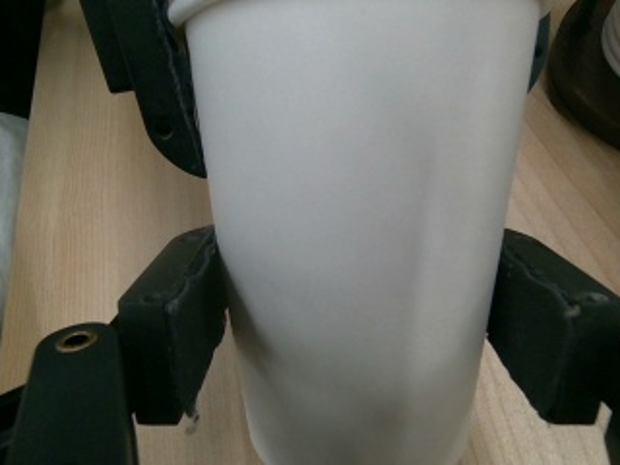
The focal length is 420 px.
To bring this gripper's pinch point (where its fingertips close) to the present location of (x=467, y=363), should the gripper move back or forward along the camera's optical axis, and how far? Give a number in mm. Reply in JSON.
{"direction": "back", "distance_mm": 32}

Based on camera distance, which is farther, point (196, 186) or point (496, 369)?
point (196, 186)

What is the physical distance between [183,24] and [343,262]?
0.168 feet

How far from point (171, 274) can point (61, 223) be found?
0.525 ft

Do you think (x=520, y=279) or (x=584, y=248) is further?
(x=584, y=248)

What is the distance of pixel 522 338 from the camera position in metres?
0.076

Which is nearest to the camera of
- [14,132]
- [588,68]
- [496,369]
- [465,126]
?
[465,126]

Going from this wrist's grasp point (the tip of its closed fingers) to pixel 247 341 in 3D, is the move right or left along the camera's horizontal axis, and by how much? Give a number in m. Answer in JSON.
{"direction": "left", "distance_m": 0.023}

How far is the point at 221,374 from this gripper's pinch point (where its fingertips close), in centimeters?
7.7

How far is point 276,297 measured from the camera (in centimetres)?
7.2

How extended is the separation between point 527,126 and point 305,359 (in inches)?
6.13

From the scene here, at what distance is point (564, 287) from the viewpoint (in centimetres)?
6.7

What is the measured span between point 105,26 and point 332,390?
0.078m

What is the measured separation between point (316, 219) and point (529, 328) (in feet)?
0.143

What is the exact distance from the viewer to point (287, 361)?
77 millimetres

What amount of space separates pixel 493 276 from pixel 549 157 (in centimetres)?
11.9

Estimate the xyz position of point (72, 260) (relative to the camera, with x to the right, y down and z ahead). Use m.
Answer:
(-0.107, 0.013, 0.191)

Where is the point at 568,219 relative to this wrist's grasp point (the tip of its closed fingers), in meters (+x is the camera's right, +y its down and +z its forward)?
(0.088, -0.011, 0.045)

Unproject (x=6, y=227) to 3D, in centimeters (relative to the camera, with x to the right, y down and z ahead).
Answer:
(-15.1, -0.2, 21.0)

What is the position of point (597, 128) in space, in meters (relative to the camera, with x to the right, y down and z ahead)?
(0.116, -0.042, 0.167)

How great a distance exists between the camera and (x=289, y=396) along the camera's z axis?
0.267 feet

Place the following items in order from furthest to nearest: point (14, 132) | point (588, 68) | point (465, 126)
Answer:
1. point (14, 132)
2. point (588, 68)
3. point (465, 126)

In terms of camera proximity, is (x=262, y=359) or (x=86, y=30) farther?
(x=86, y=30)

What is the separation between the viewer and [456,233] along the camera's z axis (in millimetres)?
65

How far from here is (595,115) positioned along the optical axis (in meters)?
0.164

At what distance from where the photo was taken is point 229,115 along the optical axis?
62mm

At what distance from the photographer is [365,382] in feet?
0.242
